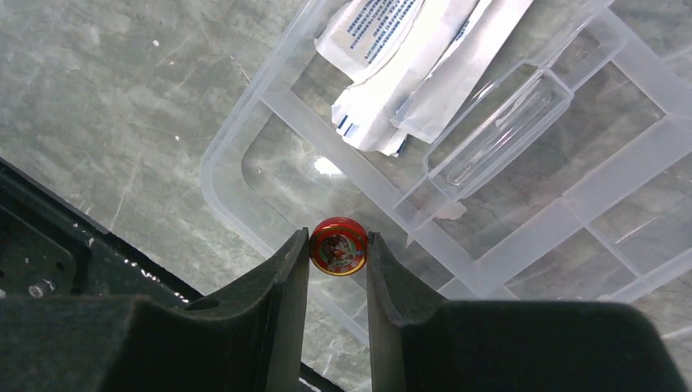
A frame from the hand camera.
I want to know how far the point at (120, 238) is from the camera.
0.22 m
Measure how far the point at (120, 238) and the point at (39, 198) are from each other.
0.06 m
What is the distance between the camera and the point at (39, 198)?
0.22 m
